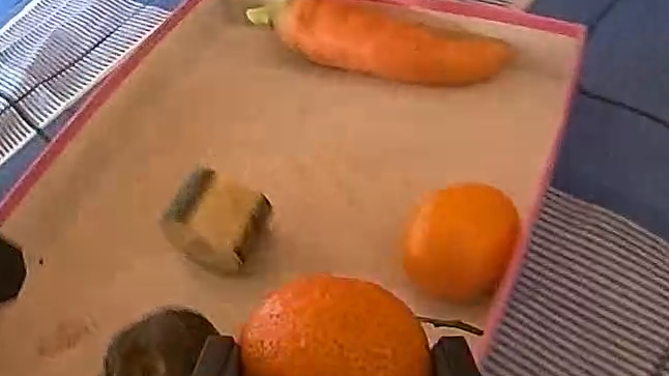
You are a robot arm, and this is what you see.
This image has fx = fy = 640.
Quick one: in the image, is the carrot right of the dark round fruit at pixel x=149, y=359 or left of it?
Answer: right
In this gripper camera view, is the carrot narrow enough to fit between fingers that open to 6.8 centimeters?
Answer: Yes.
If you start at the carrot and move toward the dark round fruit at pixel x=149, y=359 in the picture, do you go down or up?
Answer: down
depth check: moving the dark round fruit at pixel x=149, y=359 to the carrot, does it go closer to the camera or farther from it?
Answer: farther
